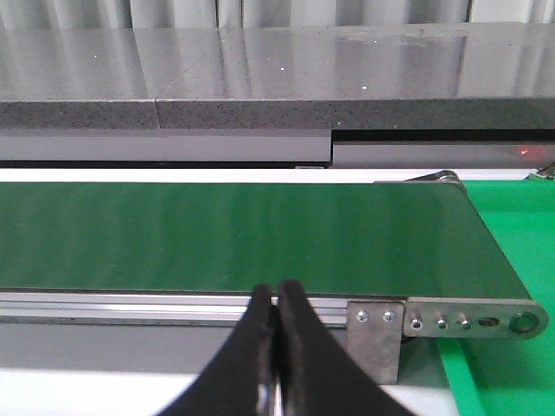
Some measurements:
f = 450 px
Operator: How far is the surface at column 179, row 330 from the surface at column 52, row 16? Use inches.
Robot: That's roughly 43 inches.
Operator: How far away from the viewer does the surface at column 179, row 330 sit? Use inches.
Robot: Looks like 14 inches.
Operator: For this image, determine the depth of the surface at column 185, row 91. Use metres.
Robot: 0.58 metres from the camera.
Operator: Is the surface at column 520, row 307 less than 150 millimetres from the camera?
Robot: No
